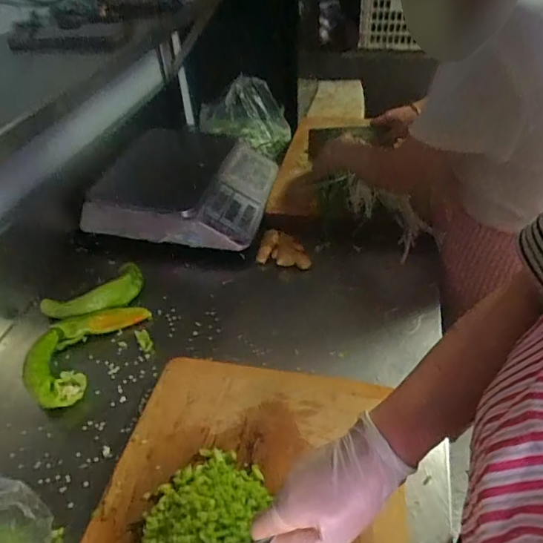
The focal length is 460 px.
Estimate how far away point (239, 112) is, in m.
1.010
